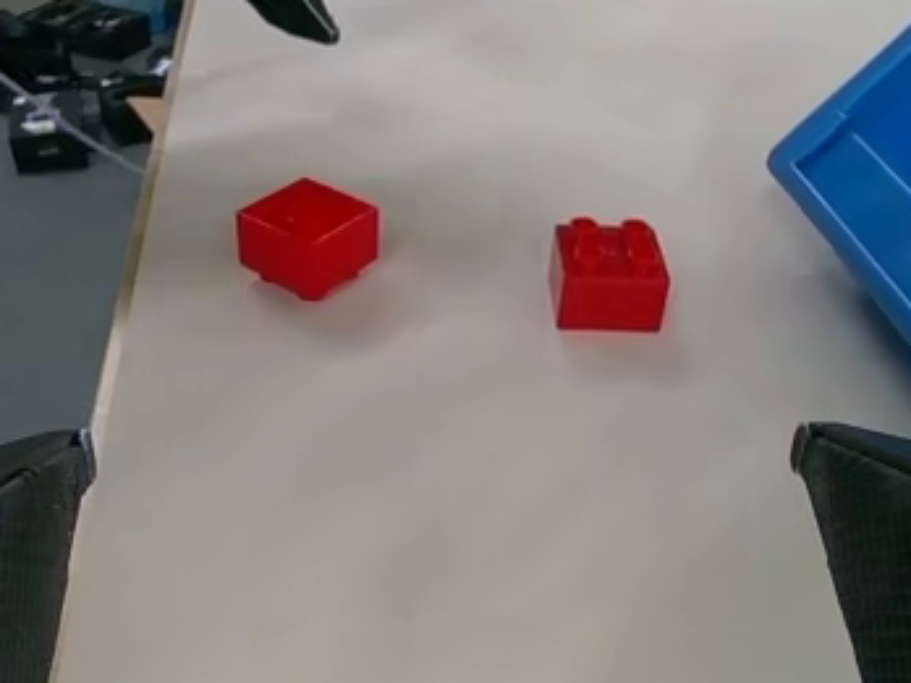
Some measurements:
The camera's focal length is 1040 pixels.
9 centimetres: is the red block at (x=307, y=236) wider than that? no
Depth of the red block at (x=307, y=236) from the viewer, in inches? 12.6 inches
